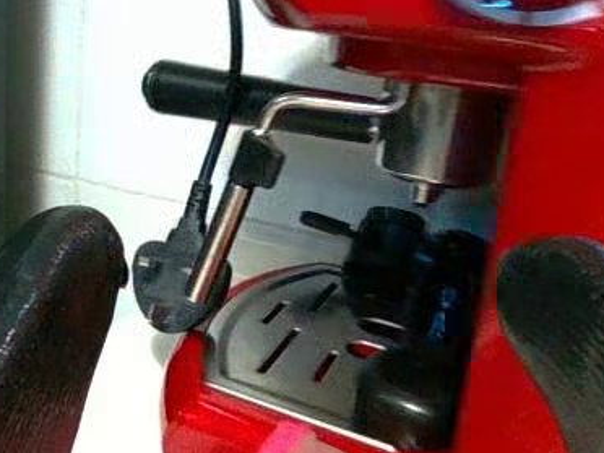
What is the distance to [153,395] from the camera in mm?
336

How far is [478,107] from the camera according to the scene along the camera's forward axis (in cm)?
27.6

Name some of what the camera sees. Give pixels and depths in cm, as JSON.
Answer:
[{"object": "red espresso machine", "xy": [522, 60], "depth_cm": 19.2}]

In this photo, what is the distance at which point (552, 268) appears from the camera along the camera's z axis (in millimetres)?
90

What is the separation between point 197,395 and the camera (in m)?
0.270

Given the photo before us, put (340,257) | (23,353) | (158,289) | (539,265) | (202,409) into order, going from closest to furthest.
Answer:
(23,353) < (539,265) < (202,409) < (158,289) < (340,257)

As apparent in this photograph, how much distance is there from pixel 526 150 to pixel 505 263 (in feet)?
0.340

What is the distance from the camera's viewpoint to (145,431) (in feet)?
1.005

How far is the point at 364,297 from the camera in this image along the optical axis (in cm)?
38.9

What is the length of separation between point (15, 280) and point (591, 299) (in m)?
0.068

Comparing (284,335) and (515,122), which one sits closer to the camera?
(515,122)

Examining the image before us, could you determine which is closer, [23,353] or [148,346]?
[23,353]

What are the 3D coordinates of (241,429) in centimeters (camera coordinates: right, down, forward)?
(-2.3, 7.8, 25.4)

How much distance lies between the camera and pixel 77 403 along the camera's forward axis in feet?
0.281

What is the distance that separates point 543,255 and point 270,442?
0.130 metres

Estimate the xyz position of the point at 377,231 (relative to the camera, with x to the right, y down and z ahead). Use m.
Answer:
(0.049, 0.003, 0.426)

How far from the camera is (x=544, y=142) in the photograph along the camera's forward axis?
192mm

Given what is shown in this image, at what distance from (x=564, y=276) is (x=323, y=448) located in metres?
0.140
